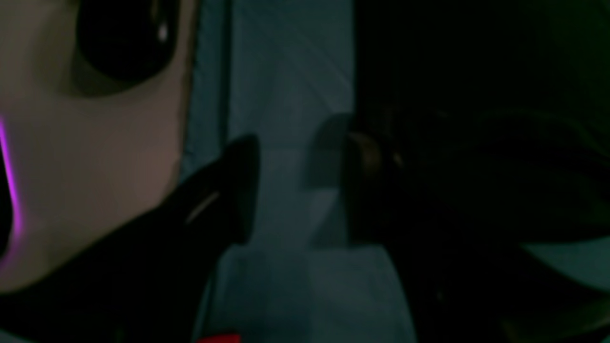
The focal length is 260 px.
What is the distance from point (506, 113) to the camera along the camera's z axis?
0.208 m

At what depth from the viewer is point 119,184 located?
0.600ft

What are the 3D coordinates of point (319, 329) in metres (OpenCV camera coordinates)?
(0.006, 0.107, 0.177)

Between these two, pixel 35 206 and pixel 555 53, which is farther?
pixel 555 53

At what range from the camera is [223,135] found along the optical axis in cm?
19.3

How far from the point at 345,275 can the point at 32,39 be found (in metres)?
0.296

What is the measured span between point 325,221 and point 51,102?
8.67 inches

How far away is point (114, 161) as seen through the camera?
185 mm

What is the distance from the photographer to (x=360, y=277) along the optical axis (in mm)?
185

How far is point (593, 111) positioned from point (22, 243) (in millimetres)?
458

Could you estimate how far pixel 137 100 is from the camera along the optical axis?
0.192 metres

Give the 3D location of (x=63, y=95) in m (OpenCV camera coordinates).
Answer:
(-0.183, -0.058, 0.189)

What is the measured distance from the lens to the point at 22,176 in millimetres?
178

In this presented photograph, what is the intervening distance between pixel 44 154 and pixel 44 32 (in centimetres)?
9.7

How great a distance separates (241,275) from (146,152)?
11.2cm

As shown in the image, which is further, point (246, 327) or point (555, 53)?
point (555, 53)

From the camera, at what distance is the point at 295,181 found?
0.630ft

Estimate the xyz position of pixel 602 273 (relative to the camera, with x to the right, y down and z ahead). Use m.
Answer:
(0.232, 0.079, 0.200)

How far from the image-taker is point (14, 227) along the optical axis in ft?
0.568

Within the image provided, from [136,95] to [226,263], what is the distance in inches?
5.56
